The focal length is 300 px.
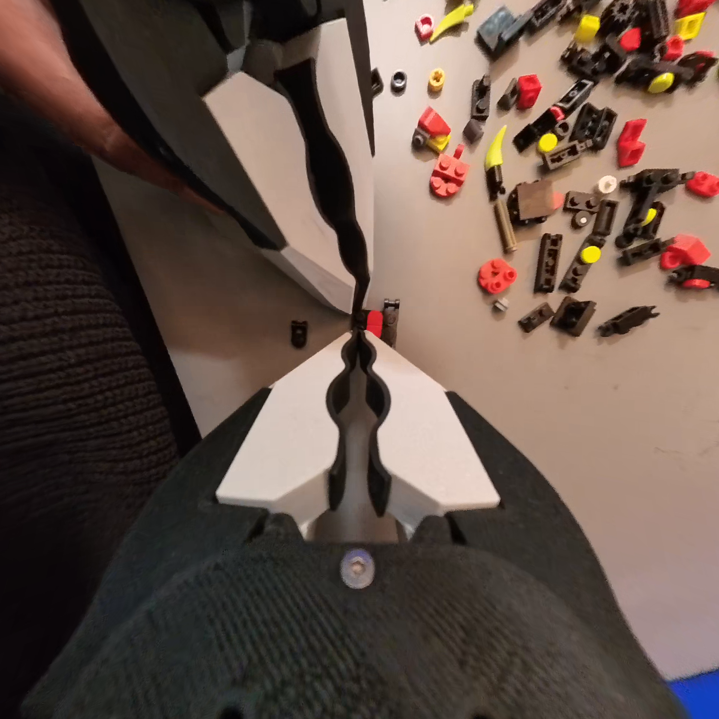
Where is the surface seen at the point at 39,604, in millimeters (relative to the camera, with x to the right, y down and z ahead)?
(-129, 99, 122)

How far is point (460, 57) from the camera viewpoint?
0.147m

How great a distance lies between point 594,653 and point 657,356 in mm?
179

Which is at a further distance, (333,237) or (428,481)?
(333,237)

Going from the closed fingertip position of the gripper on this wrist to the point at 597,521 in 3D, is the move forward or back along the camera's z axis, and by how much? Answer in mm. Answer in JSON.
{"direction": "forward", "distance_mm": 20}

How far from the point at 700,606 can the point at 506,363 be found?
186 millimetres

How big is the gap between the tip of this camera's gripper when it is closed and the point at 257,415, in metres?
0.079

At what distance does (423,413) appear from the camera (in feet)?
0.282

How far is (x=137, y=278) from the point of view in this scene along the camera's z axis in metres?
0.169

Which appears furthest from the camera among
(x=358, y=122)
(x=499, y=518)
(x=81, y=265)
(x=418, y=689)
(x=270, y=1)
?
(x=81, y=265)

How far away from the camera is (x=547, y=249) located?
151mm

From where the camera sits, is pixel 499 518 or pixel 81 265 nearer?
pixel 499 518

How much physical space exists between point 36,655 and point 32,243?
0.542ft

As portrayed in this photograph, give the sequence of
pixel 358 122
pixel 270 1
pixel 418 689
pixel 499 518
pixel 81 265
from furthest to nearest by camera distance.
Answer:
pixel 81 265 > pixel 358 122 > pixel 270 1 > pixel 499 518 > pixel 418 689

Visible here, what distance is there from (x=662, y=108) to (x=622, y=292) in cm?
8.8

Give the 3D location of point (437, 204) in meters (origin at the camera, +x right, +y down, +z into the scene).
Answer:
(0.040, -0.080, 0.156)

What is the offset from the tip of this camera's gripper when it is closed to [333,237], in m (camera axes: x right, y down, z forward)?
(-0.010, -0.032, -0.037)

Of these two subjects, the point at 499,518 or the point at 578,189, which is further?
the point at 578,189

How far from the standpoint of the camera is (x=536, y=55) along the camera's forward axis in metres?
0.146

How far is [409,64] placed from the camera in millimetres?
148

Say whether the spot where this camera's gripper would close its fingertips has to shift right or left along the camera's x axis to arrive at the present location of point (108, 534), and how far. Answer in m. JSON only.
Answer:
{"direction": "left", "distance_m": 0.115}

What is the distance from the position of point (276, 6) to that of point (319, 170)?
0.041 metres

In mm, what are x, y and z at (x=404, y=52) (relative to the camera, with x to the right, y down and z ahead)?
(22, -150, 147)

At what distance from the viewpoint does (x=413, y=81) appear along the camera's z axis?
14.9 centimetres

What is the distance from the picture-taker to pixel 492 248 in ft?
0.516

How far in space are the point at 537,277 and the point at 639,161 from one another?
73 mm

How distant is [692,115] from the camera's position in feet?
0.480
